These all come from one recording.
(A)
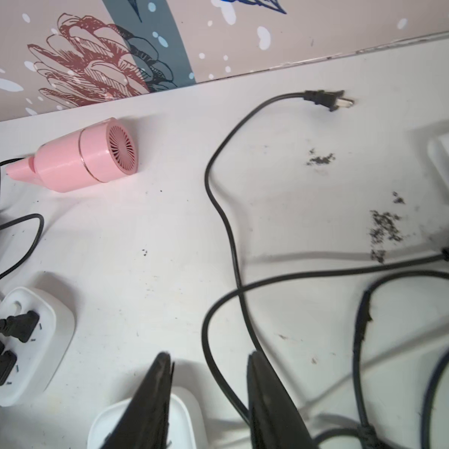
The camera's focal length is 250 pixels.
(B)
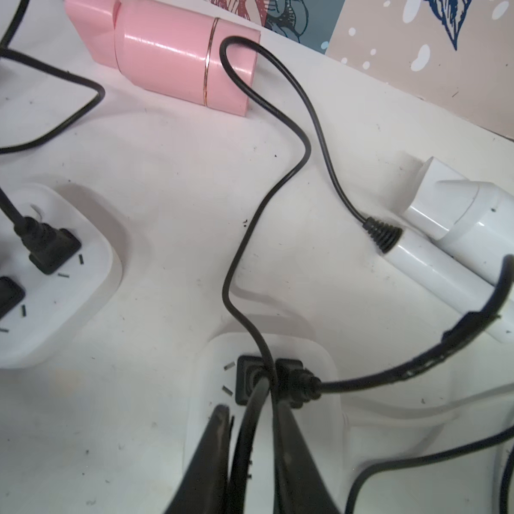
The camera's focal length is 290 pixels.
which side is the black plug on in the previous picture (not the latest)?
right
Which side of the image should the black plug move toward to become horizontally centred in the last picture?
right
